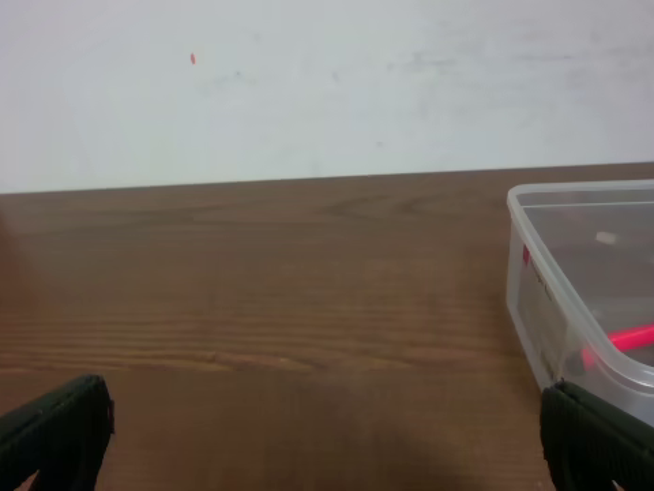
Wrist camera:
1. Measure the gap from the fingertips to the pliers near (x=645, y=332). Answer in a sentence.
The separation between the fingertips and the pliers near (x=645, y=332) measures 11.8 inches.
